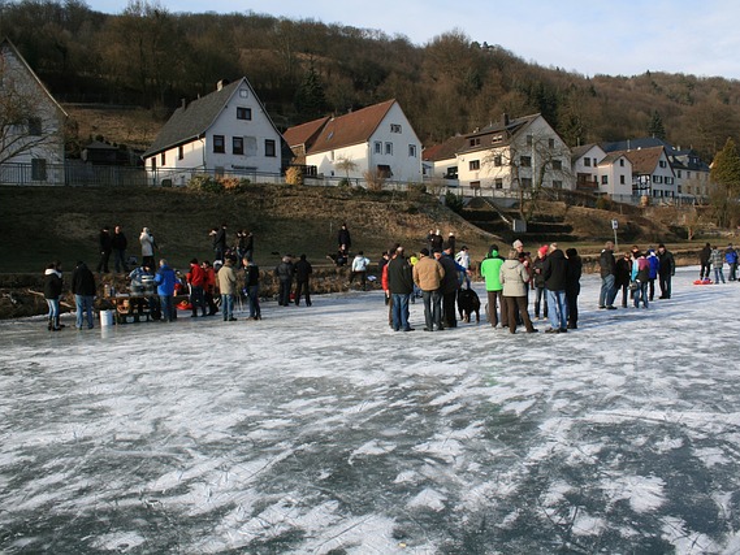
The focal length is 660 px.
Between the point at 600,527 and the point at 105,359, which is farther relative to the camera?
the point at 105,359

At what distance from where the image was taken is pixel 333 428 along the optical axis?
6.62 metres

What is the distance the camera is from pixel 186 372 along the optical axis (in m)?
9.77

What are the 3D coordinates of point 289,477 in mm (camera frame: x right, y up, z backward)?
(-640, -1591, -5297)

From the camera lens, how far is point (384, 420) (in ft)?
22.4

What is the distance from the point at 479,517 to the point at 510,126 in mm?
67192

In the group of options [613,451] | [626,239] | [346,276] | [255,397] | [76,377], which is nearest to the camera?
[613,451]

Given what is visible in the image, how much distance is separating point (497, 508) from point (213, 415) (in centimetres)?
369

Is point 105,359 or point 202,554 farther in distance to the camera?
point 105,359

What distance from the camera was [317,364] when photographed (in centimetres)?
996

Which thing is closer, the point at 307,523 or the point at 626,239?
the point at 307,523

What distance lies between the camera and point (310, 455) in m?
5.82

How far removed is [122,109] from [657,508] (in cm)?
7925

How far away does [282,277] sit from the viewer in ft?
65.4

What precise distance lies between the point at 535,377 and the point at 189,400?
4.36m

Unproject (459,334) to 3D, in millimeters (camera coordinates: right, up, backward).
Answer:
(1740, -1108, -12847)

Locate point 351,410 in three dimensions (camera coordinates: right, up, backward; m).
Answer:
(-0.20, -1.45, -7.26)

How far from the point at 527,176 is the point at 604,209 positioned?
12.3m

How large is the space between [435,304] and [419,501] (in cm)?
878

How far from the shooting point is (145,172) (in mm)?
37167

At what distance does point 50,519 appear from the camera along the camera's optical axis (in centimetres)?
469

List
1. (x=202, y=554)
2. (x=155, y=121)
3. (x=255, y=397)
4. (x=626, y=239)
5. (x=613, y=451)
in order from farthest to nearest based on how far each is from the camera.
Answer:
(x=155, y=121) > (x=626, y=239) > (x=255, y=397) > (x=613, y=451) > (x=202, y=554)

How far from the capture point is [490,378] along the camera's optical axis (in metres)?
8.64
